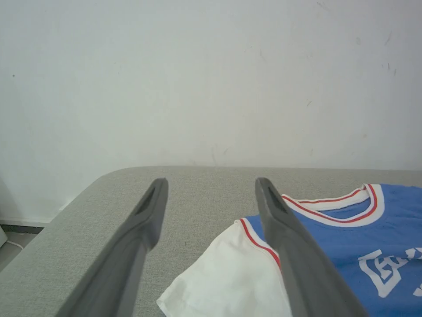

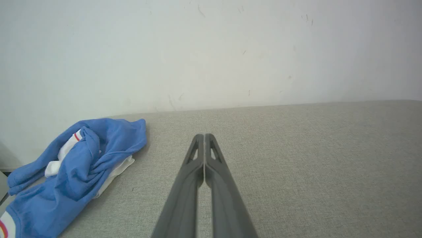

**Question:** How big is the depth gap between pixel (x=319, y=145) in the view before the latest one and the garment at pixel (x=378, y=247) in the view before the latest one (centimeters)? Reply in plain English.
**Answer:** From the camera, pixel (x=319, y=145) in the view before the latest one is more distant than the garment at pixel (x=378, y=247) in the view before the latest one by 33.6 cm.

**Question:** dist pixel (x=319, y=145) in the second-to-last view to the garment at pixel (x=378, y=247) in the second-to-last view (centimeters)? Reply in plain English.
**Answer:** The segment joining pixel (x=319, y=145) in the second-to-last view and the garment at pixel (x=378, y=247) in the second-to-last view has a length of 37.5 cm.

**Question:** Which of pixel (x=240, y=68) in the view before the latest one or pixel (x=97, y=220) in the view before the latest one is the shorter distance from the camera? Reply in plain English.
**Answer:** Looking at pixel (x=240, y=68) in the view before the latest one and pixel (x=97, y=220) in the view before the latest one, what sits nearer the lens is pixel (x=97, y=220) in the view before the latest one.

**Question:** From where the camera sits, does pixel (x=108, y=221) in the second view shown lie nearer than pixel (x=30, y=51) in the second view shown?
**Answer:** yes

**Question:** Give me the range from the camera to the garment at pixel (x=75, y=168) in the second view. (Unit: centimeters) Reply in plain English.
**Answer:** The z-distance from the camera to the garment at pixel (x=75, y=168) in the second view is 21.9 cm.

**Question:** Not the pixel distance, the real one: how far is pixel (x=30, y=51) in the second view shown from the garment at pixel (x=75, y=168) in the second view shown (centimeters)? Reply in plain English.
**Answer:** The distance of pixel (x=30, y=51) in the second view shown from the garment at pixel (x=75, y=168) in the second view shown is about 48.2 cm.

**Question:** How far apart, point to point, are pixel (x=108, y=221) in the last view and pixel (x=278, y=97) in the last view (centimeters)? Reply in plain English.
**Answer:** As the crow flies, pixel (x=108, y=221) in the last view to pixel (x=278, y=97) in the last view is 55.4 cm.

